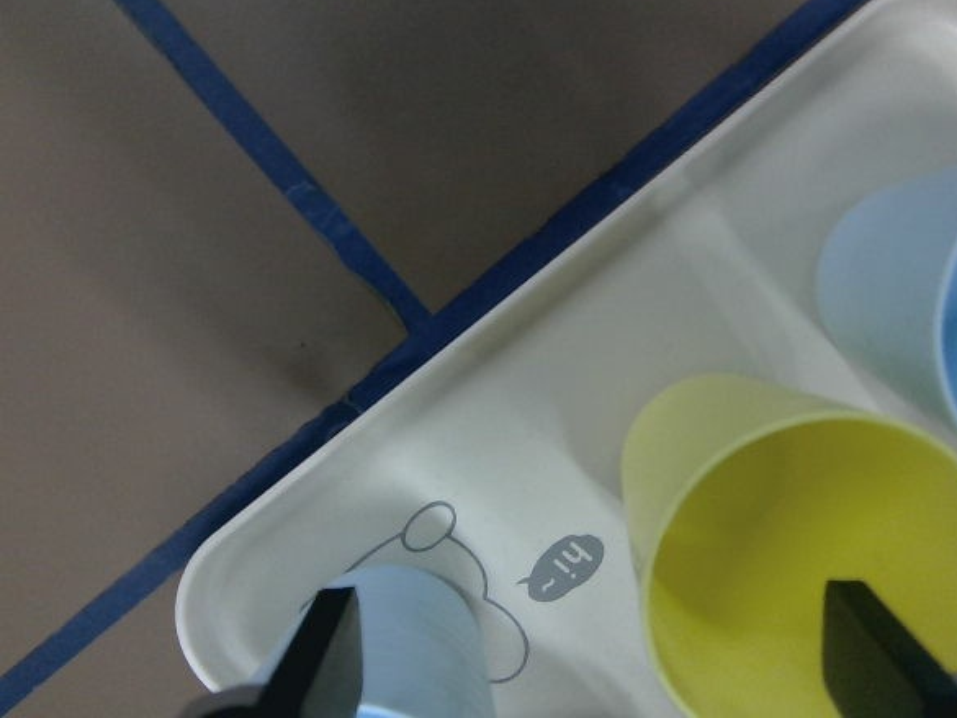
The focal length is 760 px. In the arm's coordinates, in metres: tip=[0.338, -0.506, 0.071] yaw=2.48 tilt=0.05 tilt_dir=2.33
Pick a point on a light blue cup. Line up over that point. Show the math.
Light blue cup: at (933, 269)
Where the gripper would land: (558, 488)
Error right in the picture ≈ 0.068 m
Error up in the picture ≈ 0.068 m
Picture right, in the arm's axes = (cos(yaw), sin(yaw)) = (cos(2.48), sin(2.48)) = (-0.789, 0.614)
Picture up, in the arm's axes = (-sin(yaw), cos(yaw)) = (-0.614, -0.789)
Move = error right * picture right + error up * picture up = 0.068 * (-0.789, 0.614) + 0.068 * (-0.614, -0.789) = (-0.095, -0.012) m
Target = tip + move = (0.338, -0.506) + (-0.095, -0.012) = (0.243, -0.518) m
Length of the move = sqrt((-0.095)^2 + (-0.012)^2) = 0.096 m
Lined up before moving (within 0.02 m)? 0.096 >= 0.02, so no
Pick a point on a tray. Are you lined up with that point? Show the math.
Tray: at (478, 476)
Where the gripper would land: (558, 488)
Error right in the picture ≈ -0.024 m
Error up in the picture ≈ 0.005 m
Picture right, in the arm's axes = (cos(yaw), sin(yaw)) = (cos(2.48), sin(2.48)) = (-0.789, 0.614)
Picture up, in the arm's axes = (-sin(yaw), cos(yaw)) = (-0.614, -0.789)
Move = error right * picture right + error up * picture up = -0.024 * (-0.789, 0.614) + 0.005 * (-0.614, -0.789) = (0.016, -0.019) m
Target = tip + move = (0.338, -0.506) + (0.016, -0.019) = (0.354, -0.525) m
Length of the move = sqrt(0.016^2 + (-0.019)^2) = 0.025 m
Lined up (within 0.02 m)? 0.025 >= 0.02, so no
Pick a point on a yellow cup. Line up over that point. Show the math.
Yellow cup: at (764, 489)
Where the gripper would land: (558, 488)
Error right in the picture ≈ 0.061 m
Error up in the picture ≈ 0.000 m
Picture right, in the arm's axes = (cos(yaw), sin(yaw)) = (cos(2.48), sin(2.48)) = (-0.789, 0.614)
Picture up, in the arm's axes = (-sin(yaw), cos(yaw)) = (-0.614, -0.789)
Move = error right * picture right + error up * picture up = 0.061 * (-0.789, 0.614) + 0.000 * (-0.614, -0.789) = (-0.048, 0.037) m
Target = tip + move = (0.338, -0.506) + (-0.048, 0.037) = (0.290, -0.469) m
Length of the move = sqrt((-0.048)^2 + 0.037^2) = 0.061 m
Lined up before moving (within 0.02 m)? 0.061 >= 0.02, so no
